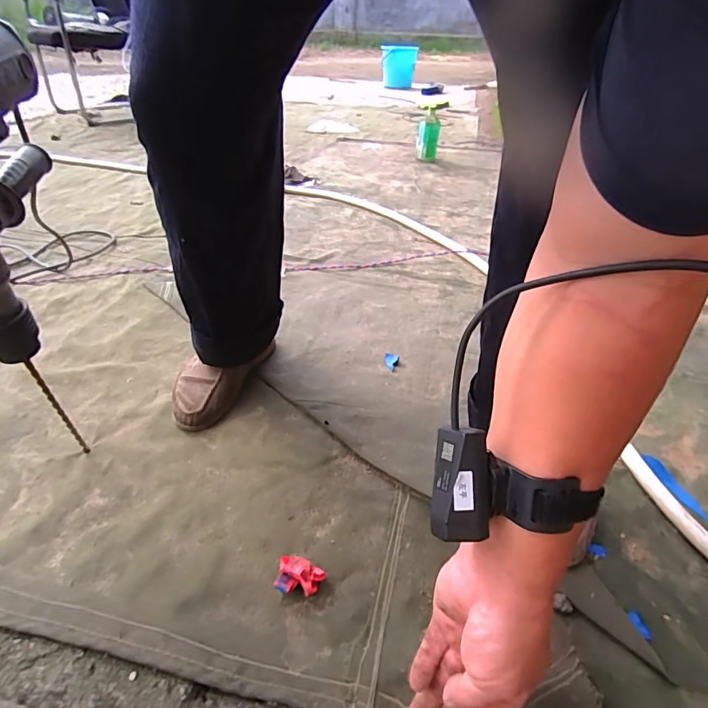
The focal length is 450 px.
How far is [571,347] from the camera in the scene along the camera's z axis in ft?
0.861

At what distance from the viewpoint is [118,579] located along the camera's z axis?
464 millimetres

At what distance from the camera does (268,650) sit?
0.413 metres

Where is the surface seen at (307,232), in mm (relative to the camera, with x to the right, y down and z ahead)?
(-131, -341, 1252)

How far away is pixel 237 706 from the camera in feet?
1.207

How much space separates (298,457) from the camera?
2.018 feet

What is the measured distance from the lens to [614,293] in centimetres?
24.4

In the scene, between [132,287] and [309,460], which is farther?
[132,287]

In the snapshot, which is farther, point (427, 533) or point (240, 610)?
point (427, 533)

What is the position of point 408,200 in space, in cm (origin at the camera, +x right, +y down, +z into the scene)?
(18.8, -52.5, 153.6)

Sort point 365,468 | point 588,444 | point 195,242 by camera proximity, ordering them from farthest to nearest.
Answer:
point 365,468 > point 195,242 > point 588,444

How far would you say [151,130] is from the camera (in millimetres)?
419

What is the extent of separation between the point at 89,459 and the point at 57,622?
0.771 ft

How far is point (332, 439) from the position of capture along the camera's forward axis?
0.644 meters

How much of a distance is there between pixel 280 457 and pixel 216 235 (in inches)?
11.85

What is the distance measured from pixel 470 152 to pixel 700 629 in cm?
218.4

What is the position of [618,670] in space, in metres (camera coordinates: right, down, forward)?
(0.239, 0.286, 0.404)

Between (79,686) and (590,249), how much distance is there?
50.4 cm

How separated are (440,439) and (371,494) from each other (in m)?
0.302

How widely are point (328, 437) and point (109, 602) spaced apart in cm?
31.5

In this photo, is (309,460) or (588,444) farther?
(309,460)

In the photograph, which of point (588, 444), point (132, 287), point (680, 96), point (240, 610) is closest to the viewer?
point (680, 96)

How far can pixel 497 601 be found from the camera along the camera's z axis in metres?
0.293
